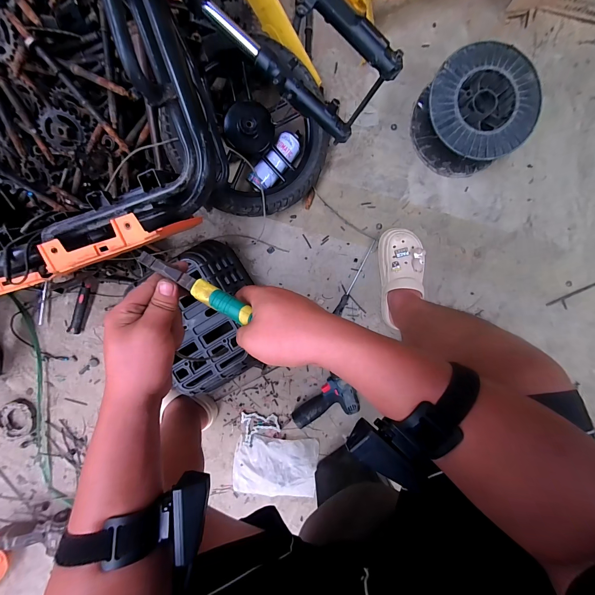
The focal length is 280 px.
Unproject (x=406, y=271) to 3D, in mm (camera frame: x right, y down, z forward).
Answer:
(287, -70, 732)

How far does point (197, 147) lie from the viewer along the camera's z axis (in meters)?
0.494

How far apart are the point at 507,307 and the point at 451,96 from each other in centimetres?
62.0

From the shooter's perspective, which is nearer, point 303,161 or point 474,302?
point 303,161

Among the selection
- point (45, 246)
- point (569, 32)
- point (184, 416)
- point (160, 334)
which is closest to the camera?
point (160, 334)

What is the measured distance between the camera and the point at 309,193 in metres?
0.777

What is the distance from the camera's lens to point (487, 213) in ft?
2.724

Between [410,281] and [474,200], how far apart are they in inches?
13.35

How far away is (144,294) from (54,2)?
0.729 m

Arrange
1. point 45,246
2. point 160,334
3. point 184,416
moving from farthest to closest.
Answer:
point 184,416 > point 45,246 > point 160,334

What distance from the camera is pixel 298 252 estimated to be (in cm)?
80.2

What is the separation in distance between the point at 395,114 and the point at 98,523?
994 mm

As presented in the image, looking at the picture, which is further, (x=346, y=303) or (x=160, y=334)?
(x=346, y=303)

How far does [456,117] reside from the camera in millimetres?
671

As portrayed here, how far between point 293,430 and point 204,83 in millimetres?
936

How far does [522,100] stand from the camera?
67.5 centimetres

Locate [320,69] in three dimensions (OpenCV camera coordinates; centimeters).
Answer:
(6.5, -63.5, 77.5)

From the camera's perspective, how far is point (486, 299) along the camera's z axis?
85.3 centimetres

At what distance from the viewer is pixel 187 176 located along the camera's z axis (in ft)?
1.423

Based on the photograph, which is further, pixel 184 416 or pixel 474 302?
pixel 474 302

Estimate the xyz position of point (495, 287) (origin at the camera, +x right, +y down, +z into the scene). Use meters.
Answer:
(0.609, -0.032, 0.854)

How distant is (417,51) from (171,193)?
809 millimetres

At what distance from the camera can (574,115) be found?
81.1 centimetres
